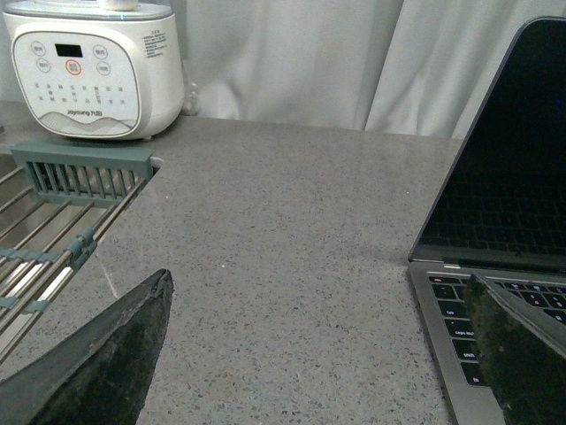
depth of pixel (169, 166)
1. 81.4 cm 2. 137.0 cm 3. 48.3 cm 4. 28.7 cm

3

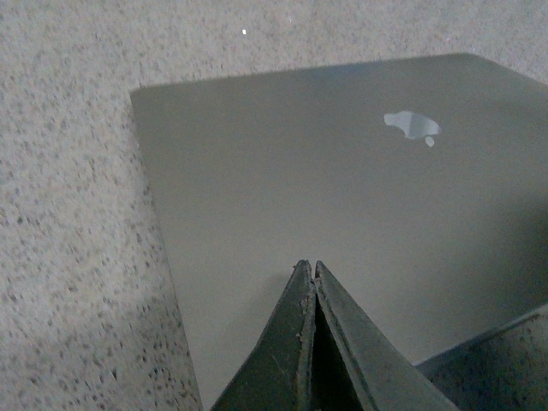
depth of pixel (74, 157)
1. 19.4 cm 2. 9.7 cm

1

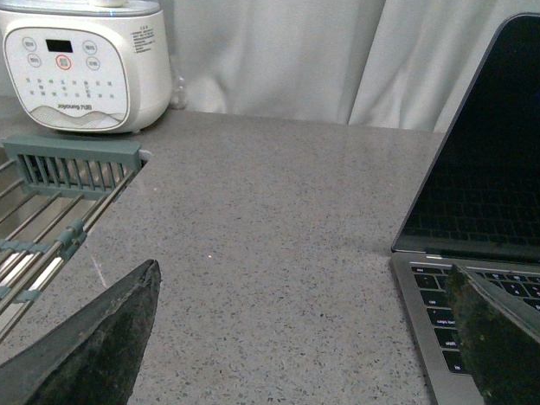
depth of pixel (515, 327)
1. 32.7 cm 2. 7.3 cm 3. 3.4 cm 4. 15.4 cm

2

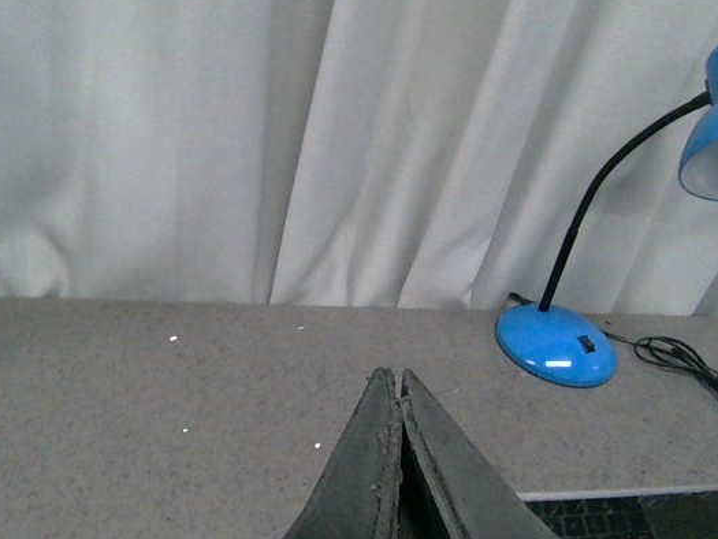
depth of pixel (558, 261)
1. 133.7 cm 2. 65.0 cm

2

